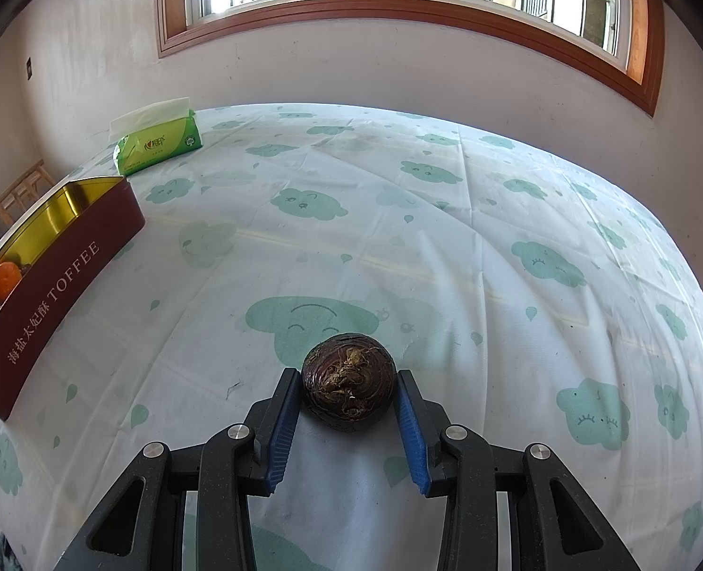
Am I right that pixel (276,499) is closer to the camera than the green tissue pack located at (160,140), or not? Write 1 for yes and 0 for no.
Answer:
1
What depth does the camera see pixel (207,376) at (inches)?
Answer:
About 4.9 inches.
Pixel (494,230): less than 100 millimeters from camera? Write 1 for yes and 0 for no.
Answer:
0
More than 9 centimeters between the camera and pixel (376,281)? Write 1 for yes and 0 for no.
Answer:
1
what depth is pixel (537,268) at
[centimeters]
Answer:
About 18.5 centimeters.
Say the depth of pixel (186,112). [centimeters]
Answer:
About 30.8 centimeters.
